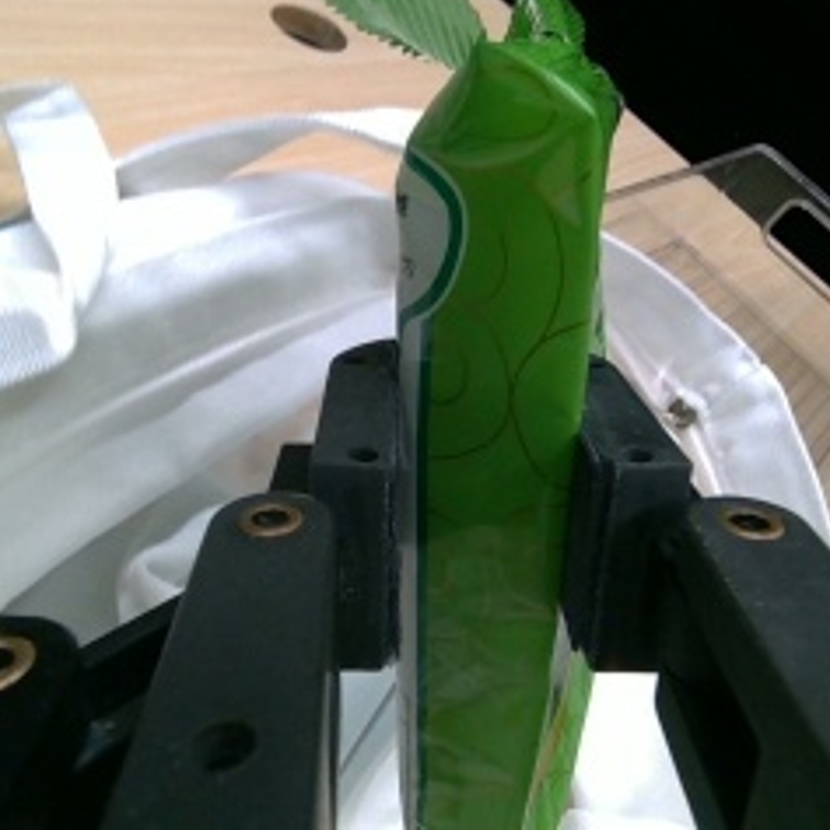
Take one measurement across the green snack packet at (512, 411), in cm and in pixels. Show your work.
Real size ≈ 2.0 cm
Edge pixels: (407, 407), (578, 415)
Size in pixels = sqrt((578 - 407)^2 + (415 - 407)^2) = 171 px
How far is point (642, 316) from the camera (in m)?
0.245
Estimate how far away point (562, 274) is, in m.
0.083
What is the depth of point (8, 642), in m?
0.063
